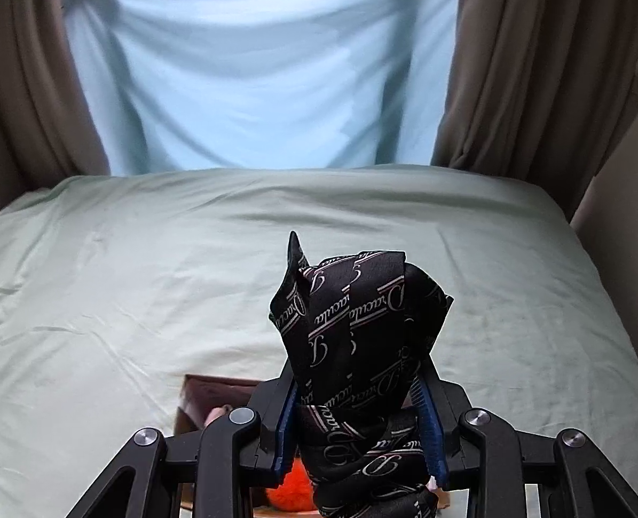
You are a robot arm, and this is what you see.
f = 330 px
1. Depth to the pale green bed sheet @ <120, 293>, please. Answer in a sentence.
Looking through the camera, the pale green bed sheet @ <120, 293> is about 60.2 centimetres away.
2. For this image, is the camera closer to the surface at <625, 367> or not, when compared with the black patterned cloth @ <361, 373>? Return a boolean.
false
3. How much distance separates the camera from the surface at <533, 367>? Answer in a sentence.
From the viewpoint of this photo, the surface at <533, 367> is 45.1 centimetres away.
4. The surface at <512, 487> or the surface at <561, 176>, which one's closer? Answer in a sentence.
Comparing the surface at <561, 176> with the surface at <512, 487>, the nearer to the camera is the surface at <512, 487>.
